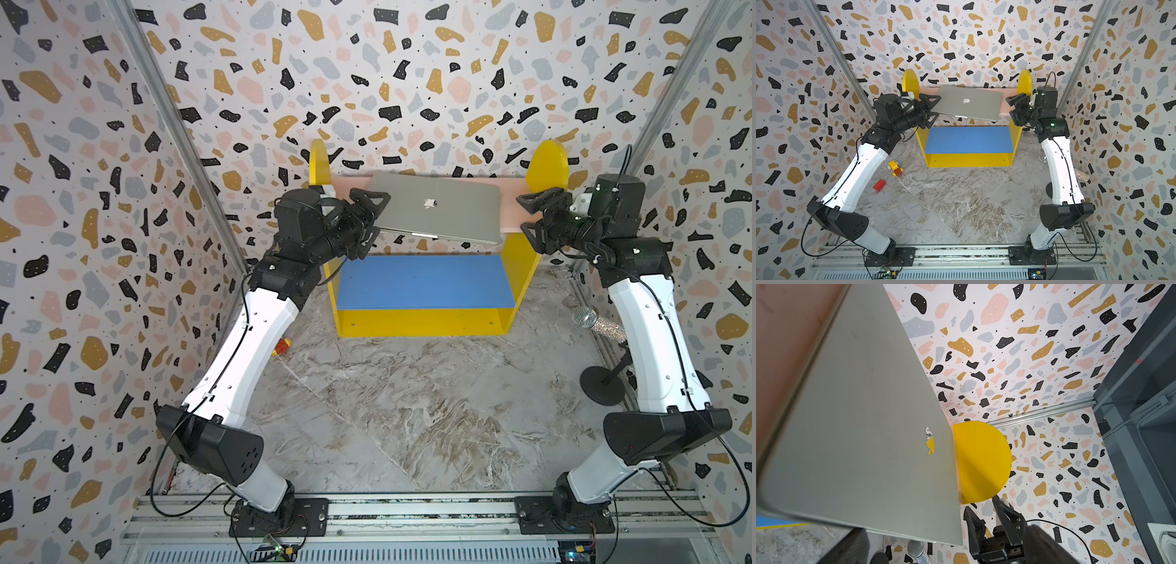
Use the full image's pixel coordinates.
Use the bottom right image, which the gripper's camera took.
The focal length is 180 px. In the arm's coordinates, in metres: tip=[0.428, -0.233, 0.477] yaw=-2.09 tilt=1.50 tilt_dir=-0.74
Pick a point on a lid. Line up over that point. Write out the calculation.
Lid: at (860, 433)
Spot straight below the gripper: (877, 545)
Gap right in the image ≈ -0.046 m
Gap up in the image ≈ 0.042 m
Image right, in the arm's axes = (cos(yaw), sin(yaw)) = (cos(-2.09), sin(-2.09)) = (-0.496, -0.868)
Image up, in the arm's axes = (-sin(yaw), cos(yaw)) = (0.868, -0.496)
Move = gap right * image right + gap up * image up = -0.046 * (-0.496, -0.868) + 0.042 * (0.868, -0.496) = (0.059, 0.019) m
Goal = tip + move = (0.428, -0.233) + (0.059, 0.019) = (0.487, -0.214) m
Distance to move = sqrt(0.059^2 + 0.019^2) = 0.062 m
Lined up before moving (within 0.02 m)? 0.062 >= 0.02, so no
